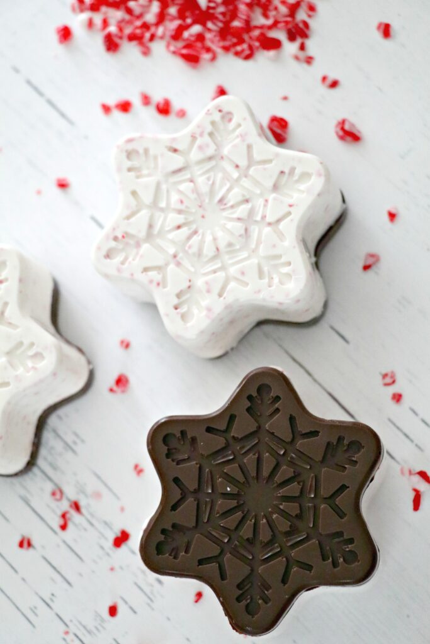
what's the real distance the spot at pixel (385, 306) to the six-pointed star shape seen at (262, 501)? about 6.8 centimeters
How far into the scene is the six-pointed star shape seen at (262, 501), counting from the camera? about 30.8 centimeters
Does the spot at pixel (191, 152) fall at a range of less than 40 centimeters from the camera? yes
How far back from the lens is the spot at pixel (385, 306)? about 33.4 centimeters
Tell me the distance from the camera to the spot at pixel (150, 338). about 34.5 centimeters
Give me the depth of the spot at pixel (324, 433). about 30.5 centimeters
